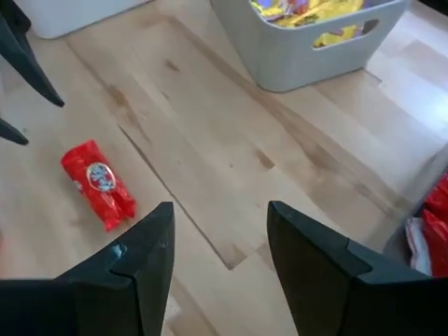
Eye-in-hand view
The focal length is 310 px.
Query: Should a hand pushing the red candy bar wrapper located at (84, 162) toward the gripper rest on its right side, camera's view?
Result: no
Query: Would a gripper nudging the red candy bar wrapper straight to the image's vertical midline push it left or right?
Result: right
